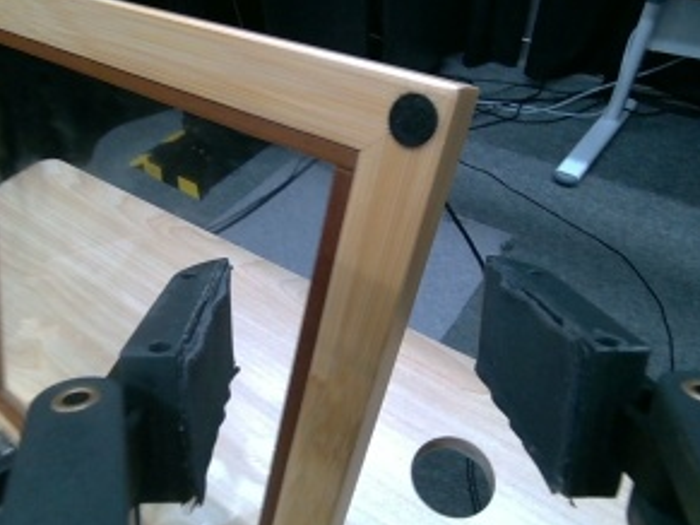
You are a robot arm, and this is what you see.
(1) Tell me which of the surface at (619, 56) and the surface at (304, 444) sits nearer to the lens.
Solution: The surface at (304, 444)
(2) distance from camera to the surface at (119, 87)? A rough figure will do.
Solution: 16cm
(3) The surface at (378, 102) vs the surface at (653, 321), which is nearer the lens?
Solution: The surface at (378, 102)
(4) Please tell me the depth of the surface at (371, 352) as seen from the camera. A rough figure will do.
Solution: 13cm
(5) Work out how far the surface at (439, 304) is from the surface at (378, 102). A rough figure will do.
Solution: 115cm
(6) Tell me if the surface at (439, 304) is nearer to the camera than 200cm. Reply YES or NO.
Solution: YES
